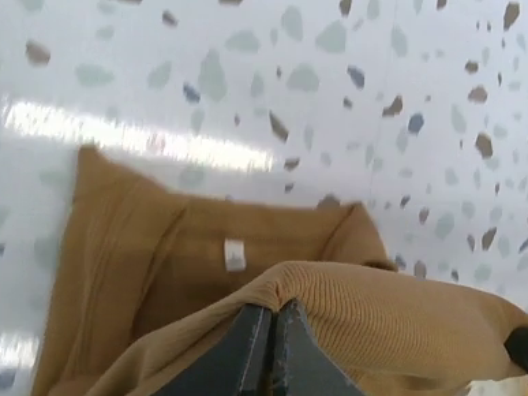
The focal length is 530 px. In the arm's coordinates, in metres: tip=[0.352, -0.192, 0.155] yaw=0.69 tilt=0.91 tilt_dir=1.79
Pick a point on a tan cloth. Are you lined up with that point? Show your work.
Tan cloth: at (146, 283)
Spot straight below the gripper: (147, 255)
Error right in the image: about -0.001 m
Error up in the image: about -0.014 m
Image right, in the arm's axes = (cos(yaw), sin(yaw)) = (cos(0.69), sin(0.69)) = (0.771, 0.637)
Image up, in the arm's axes = (-sin(yaw), cos(yaw)) = (-0.637, 0.771)
Move = error right * image right + error up * image up = -0.001 * (0.771, 0.637) + (-0.014) * (-0.637, 0.771) = (0.008, -0.011) m
New position = tip + move = (0.352, -0.192) + (0.008, -0.011) = (0.360, -0.203) m
Distance to move = sqrt(0.008^2 + (-0.011)^2) = 0.014 m
Lined up (within 0.02 m)? 0.014 < 0.02, so yes
